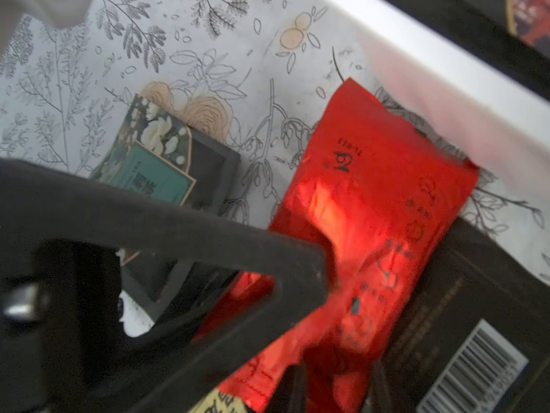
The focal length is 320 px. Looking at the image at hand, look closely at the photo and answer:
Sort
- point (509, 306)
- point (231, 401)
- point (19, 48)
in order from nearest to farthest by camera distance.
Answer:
point (509, 306)
point (231, 401)
point (19, 48)

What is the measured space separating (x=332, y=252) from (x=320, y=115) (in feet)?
0.216

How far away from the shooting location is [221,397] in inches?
4.84

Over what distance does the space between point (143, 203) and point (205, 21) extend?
15.4cm

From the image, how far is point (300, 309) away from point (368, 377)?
3.2 cm

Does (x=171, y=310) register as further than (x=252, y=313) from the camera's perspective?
Yes

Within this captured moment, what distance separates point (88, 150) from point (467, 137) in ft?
0.681

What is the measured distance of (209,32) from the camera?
18.6 cm

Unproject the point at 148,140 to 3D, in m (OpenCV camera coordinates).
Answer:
(-0.062, -0.032, 0.180)

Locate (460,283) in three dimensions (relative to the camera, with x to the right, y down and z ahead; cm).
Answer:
(6.2, 2.4, 9.6)

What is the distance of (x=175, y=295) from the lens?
0.152 m

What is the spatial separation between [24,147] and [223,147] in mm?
165

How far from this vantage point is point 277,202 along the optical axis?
0.459 ft

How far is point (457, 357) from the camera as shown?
92 mm

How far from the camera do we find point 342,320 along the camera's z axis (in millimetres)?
95

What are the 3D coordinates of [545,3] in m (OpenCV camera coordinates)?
(0.069, -0.049, 0.068)

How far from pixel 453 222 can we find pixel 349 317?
0.156 feet

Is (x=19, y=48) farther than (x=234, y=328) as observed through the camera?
Yes

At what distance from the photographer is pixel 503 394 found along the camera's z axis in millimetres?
84

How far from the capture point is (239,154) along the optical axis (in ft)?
0.490

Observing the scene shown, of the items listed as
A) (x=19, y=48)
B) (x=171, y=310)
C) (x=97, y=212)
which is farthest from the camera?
(x=19, y=48)

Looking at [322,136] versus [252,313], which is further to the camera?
[322,136]

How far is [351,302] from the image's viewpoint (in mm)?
94
